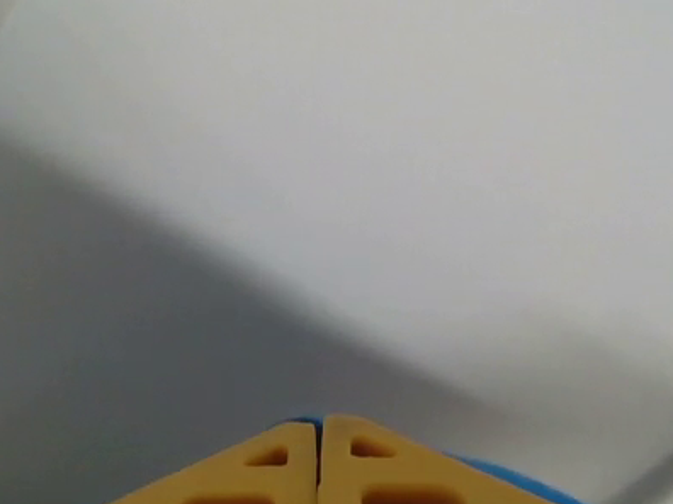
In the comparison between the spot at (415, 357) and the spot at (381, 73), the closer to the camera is the spot at (381, 73).
